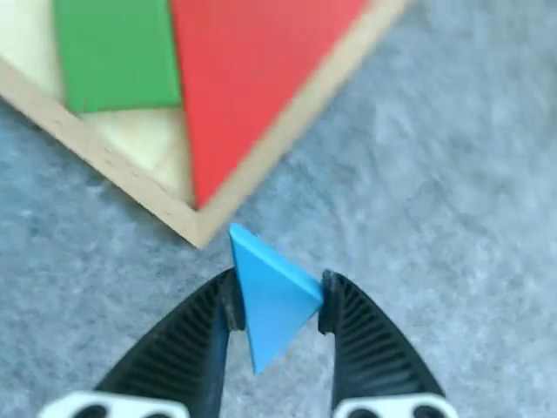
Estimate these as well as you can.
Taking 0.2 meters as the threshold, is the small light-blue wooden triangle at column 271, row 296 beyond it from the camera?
no
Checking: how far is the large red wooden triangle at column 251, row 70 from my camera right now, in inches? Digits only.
5.1
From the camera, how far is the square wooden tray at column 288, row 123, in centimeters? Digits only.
13.4
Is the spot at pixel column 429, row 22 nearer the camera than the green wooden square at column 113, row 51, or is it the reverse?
green wooden square at column 113, row 51
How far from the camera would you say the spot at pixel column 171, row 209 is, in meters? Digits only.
0.134
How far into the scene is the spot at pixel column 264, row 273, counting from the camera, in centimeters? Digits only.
11.4
